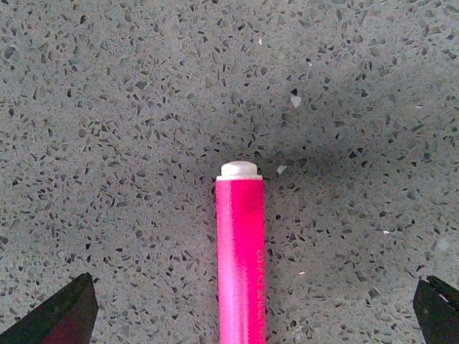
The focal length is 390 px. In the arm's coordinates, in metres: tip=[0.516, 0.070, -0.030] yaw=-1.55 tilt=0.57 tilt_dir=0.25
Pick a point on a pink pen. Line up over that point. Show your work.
Pink pen: at (240, 184)
Going straight down, the gripper lands at: (250, 272)
Offset right in the picture ≈ -0.003 m
Offset up in the picture ≈ 0.028 m
Picture right, in the arm's axes = (cos(yaw), sin(yaw)) = (cos(-1.55), sin(-1.55)) = (0.021, -1.000)
Picture up, in the arm's axes = (-sin(yaw), cos(yaw)) = (1.000, 0.021)
Move = offset right · picture right + offset up · picture up = -0.003 · (0.021, -1.000) + 0.028 · (1.000, 0.021) = (0.028, 0.004) m
New position = tip + move = (0.516, 0.070) + (0.028, 0.004) = (0.544, 0.074) m
Distance to move = √(0.028² + 0.004²) = 0.028 m
Lined up before the move (within 0.02 m)? 0.028 ≥ 0.02, so no
